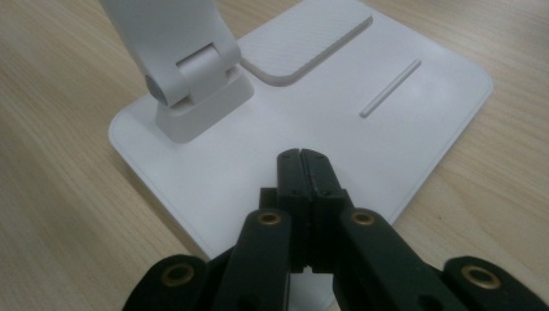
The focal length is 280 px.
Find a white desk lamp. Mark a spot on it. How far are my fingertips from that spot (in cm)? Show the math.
Where the fingertips would meet: at (296, 171), depth ≈ 11.2 cm
White desk lamp: at (350, 90), depth ≈ 14.4 cm
Ahead = object depth − fingertip depth = 14.4 − 11.2 = 3.2 cm
Right of the fingertips ≈ 3.0 cm
Down from the fingertips ≈ -4.0 cm
Straight-line distance = √(ahead² + right² + down²) = √(3.2² + 3.0² + (-4.0)²) = 5.9 cm
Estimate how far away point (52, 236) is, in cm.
11.9
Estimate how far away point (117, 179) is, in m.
0.13
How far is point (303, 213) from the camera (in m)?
0.08
